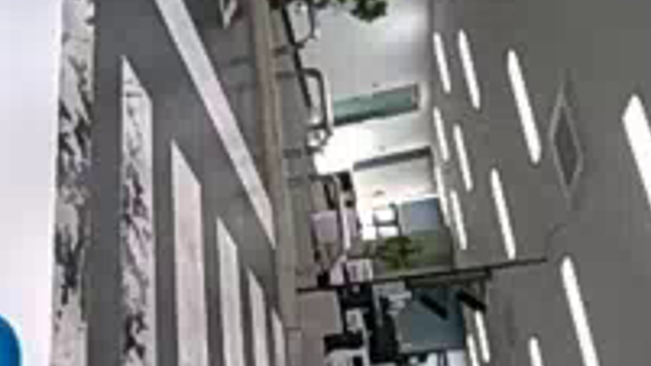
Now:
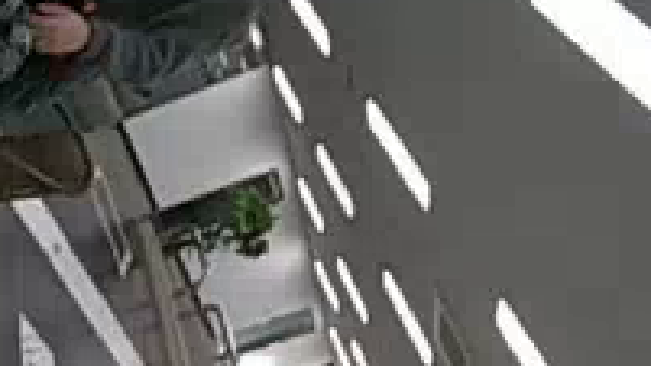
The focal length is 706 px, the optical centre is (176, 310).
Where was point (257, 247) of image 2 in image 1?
[374, 9]
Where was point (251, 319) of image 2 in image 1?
[353, 89]
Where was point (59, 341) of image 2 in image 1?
[158, 89]
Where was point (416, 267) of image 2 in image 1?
[548, 50]
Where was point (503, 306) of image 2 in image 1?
[635, 105]
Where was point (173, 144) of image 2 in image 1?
out of view
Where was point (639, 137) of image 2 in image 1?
out of view
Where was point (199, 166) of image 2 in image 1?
out of view
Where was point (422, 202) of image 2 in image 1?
out of view
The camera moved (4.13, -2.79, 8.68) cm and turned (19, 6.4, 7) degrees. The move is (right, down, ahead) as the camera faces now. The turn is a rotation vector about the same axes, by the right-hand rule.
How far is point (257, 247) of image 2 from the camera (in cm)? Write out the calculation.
In image 1: (374, 9)
Lens distortion: small
Without the rotation = (374, 9) rotated by (-19, -6.4, -7) degrees = (258, 248)
Parallax in x = 258 − 257 = 1 px, too small to triangulate
Depth ≈ 941.8 cm
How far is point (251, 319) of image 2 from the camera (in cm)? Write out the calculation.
In image 1: (353, 89)
Lens distortion: small
Without the rotation = (353, 89) rotated by (-19, -6.4, -7) degrees = (252, 318)
Parallax in x = 252 − 251 = 1 px, too small to triangulate
Depth ≈ 956.1 cm
